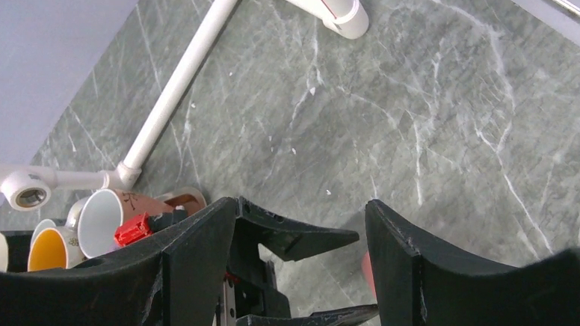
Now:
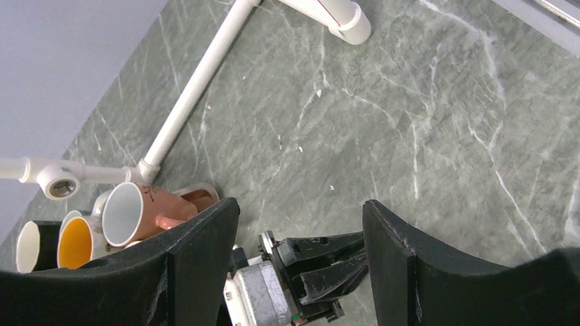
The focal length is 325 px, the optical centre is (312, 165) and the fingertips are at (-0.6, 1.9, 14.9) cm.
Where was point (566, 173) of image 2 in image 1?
[579, 177]
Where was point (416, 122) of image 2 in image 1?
[418, 123]
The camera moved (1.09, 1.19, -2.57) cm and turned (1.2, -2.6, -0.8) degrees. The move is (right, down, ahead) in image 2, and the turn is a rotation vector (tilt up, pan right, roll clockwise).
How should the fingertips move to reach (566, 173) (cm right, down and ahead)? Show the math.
In image 1: (579, 177)
Lens distortion: small
Corrected for the turn = (579, 177) rotated by (-1.2, 2.6, 0.8) degrees = (605, 188)
Shift in x = 605 − 566 = 39 px
Pixels from centre = 605 − 312 = 293 px
Depth = (focal length × move right − pixels from centre × move ahead) ÷ shift = (325 × 1.09 − 293 × (-2.57)) ÷ 39 = (354.25 − (-753.01)) ÷ 39 = 1107.26 ÷ 39 = 28.4 cm
Right of the camera ≈ 22.5 cm
Down from the camera ≈ 0.7 cm
From the fingertips = (right, down, depth) − fingertips = (22.5, 0.7, 28.4) − (-0.6, 1.9, 14.9) = (23.1, -1.2, 13.5) cm
Between the fingers? no
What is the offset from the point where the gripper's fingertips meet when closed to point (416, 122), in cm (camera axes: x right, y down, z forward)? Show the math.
In image 1: (418, 123)
Lens distortion: small
Corrected for the turn = (418, 123) rotated by (-1.2, 2.6, 0.8) degrees = (435, 131)
Shift in x = 435 − 416 = 19 px
Pixels from centre = 435 − 312 = 123 px
Depth = (focal length × move right − pixels from centre × move ahead) ÷ shift = (325 × 1.09 − 123 × (-2.57)) ÷ 19 = (354.25 − (-316.11)) ÷ 19 = 670.36 ÷ 19 = 35.3 cm
Right of the camera = (x − centre x) × depth ÷ focal length = (416 − 312) × 35.3 ÷ 325 = 11.3 cm
Down from the camera = (y − centre y) × depth ÷ focal length = (122 − 165) × 35.3 ÷ 325 = -4.7 cm
From the fingertips = (right, down, depth) − fingertips = (11.3, -4.7, 35.3) − (-0.6, 1.9, 14.9) = (11.9, -6.6, 20.4) cm
Between the fingers? no
